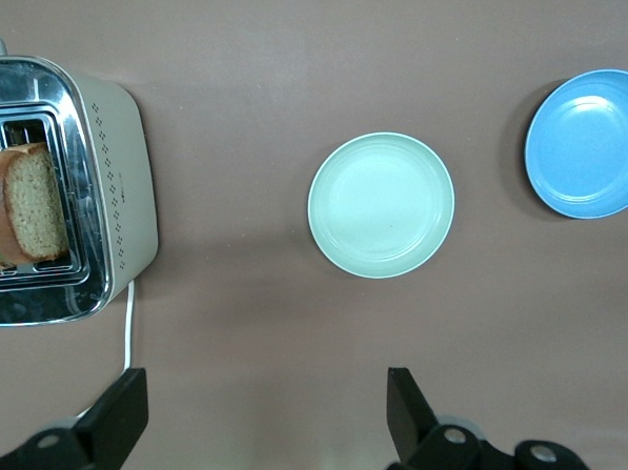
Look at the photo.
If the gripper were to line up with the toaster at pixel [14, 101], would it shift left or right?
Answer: left
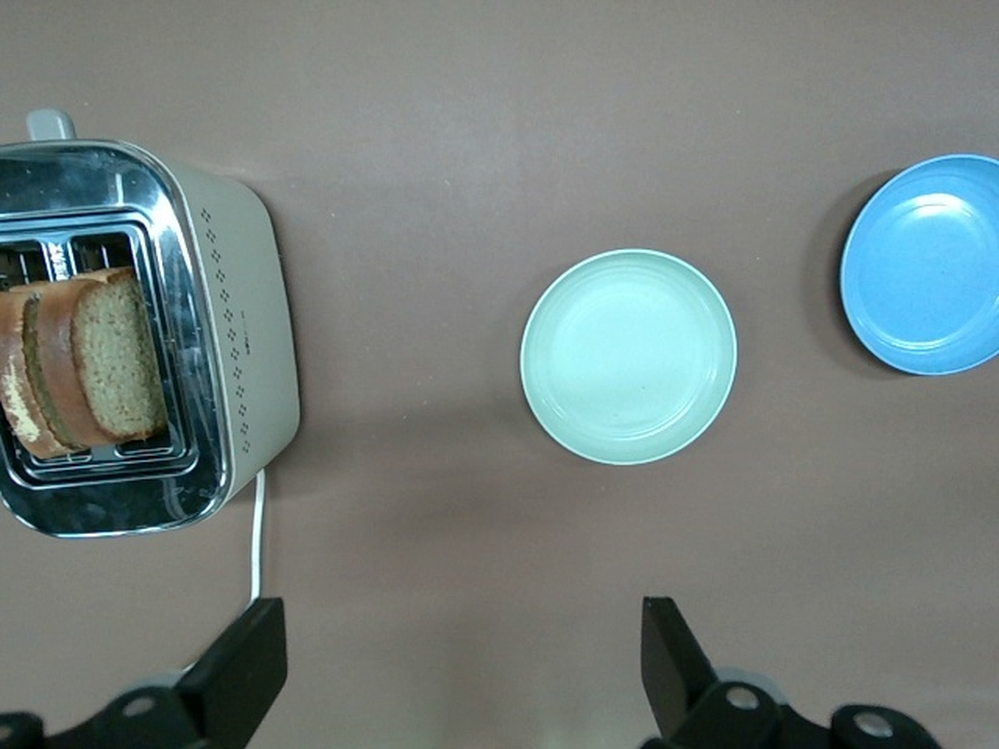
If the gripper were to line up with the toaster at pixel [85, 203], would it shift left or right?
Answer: left
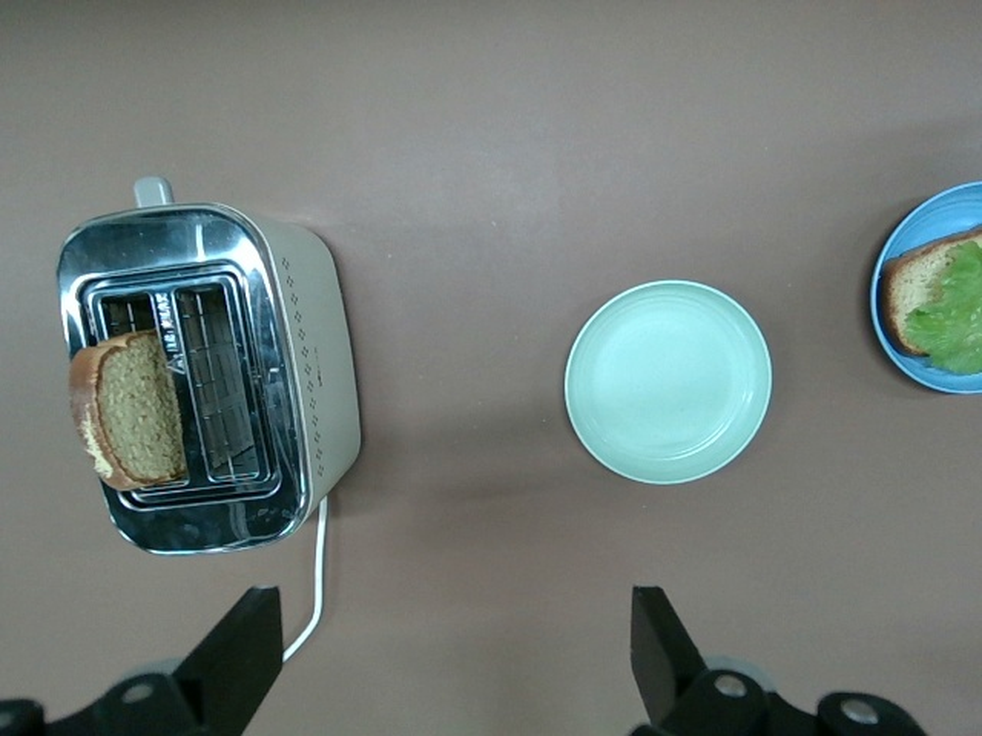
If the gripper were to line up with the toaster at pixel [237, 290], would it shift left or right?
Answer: left
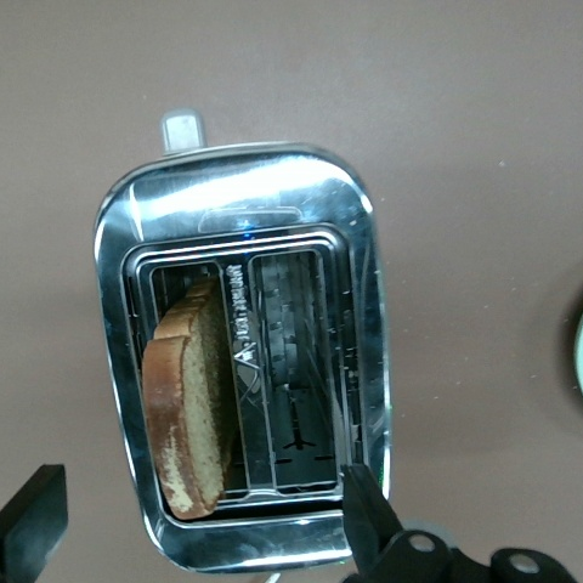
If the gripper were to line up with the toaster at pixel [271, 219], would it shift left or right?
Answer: right
